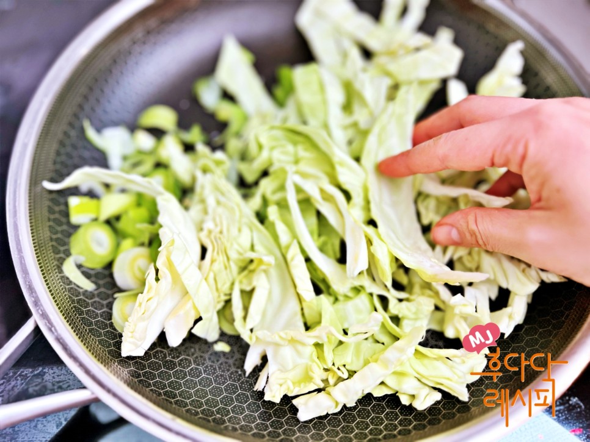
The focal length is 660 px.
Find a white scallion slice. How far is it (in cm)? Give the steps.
Position in the image: (94, 244)
Edges: (76, 230), (112, 258)
Size in pixels = sqrt((112 - 76)**2 + (258 - 230)**2) = 46 px
Physical size ~ 2.3 cm
Distance = focal length * physical size / size in pixels = 660 * 2.3 / 46 = 33.0 cm
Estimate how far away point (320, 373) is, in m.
0.288
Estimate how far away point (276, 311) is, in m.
0.312
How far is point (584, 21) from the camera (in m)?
0.379
